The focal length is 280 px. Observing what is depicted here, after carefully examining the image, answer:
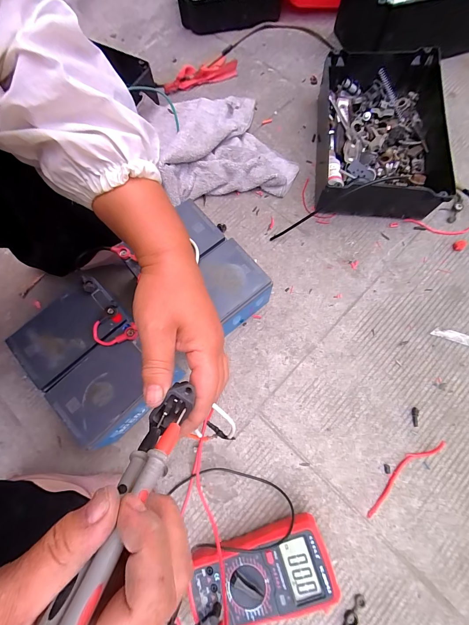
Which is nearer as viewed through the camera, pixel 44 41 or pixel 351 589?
pixel 44 41

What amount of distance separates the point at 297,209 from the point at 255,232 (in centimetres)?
10.1

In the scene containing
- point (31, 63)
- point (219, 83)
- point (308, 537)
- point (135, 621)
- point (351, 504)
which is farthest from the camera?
point (219, 83)

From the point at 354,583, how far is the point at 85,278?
0.577 meters

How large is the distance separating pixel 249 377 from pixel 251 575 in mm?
256

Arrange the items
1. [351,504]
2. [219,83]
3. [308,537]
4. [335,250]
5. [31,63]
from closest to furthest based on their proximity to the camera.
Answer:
[31,63] < [308,537] < [351,504] < [335,250] < [219,83]

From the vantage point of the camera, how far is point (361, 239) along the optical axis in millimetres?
545

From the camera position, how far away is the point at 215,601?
1.176 feet

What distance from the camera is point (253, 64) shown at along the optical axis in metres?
0.687

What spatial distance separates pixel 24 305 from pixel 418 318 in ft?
2.345

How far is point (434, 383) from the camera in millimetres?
466

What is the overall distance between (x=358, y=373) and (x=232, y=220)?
367 millimetres

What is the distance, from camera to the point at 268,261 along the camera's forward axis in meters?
0.536

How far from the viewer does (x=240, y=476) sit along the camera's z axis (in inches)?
17.15

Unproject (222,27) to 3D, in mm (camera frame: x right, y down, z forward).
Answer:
(-30, -732, 724)

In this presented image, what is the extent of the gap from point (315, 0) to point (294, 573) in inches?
48.63

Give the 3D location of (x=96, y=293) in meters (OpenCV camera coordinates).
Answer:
(-0.209, -0.029, 0.427)

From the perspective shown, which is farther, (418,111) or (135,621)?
(418,111)

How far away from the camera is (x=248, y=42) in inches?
28.88

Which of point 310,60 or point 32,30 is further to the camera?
point 310,60

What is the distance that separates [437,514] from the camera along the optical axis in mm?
415

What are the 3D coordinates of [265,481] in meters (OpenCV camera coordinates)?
(0.047, 0.257, 0.431)

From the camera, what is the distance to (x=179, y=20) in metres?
0.743
